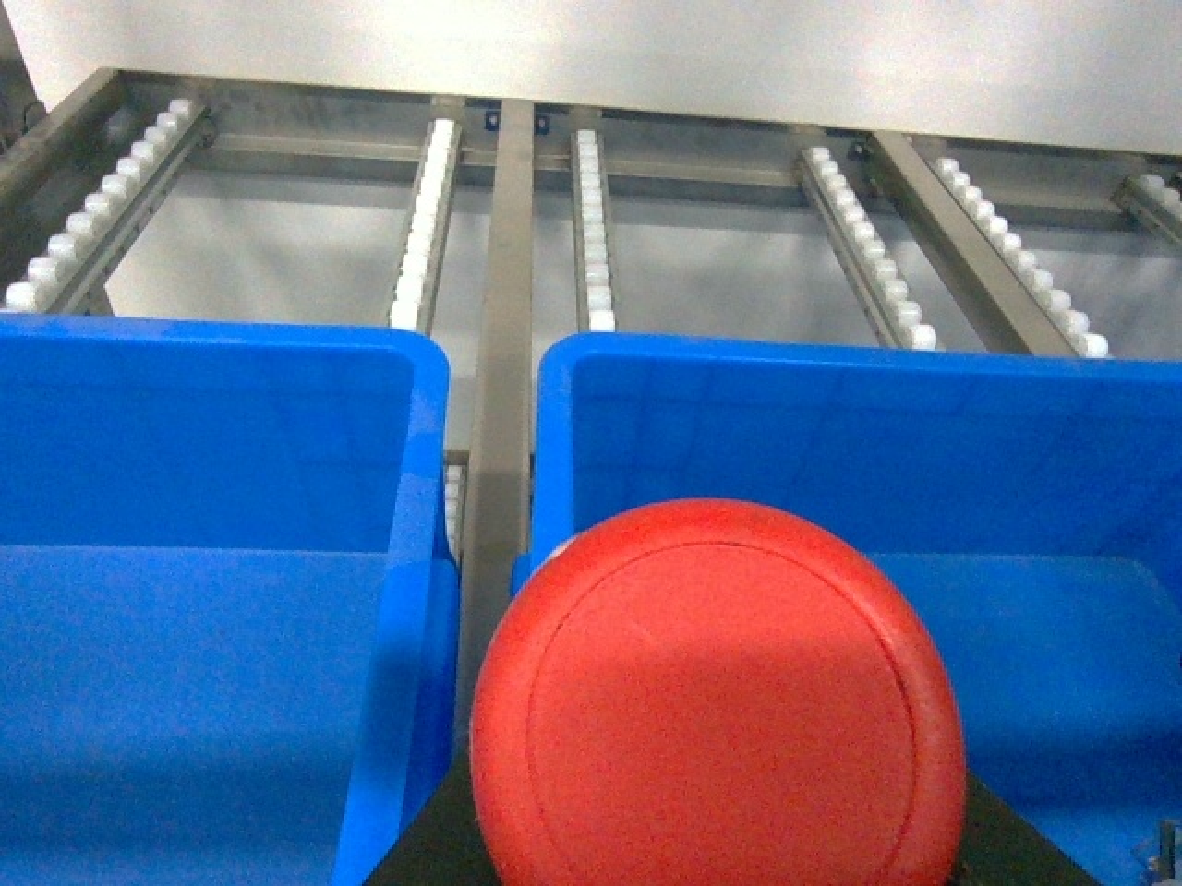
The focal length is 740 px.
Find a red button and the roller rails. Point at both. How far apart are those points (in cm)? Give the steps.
Red button: at (715, 693), depth ≈ 6.3 cm
Roller rails: at (593, 203), depth ≈ 79.3 cm
Gap in the image plane ≈ 29.6 cm
Depth gap = 79.3 - 6.3 = 73.0 cm
Straight-line distance = √(gap in the image plane² + depth gap²) = √(29.6² + 73.0²) = 78.8 cm
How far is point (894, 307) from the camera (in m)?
0.73
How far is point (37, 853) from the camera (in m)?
0.33
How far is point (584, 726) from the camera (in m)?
0.06
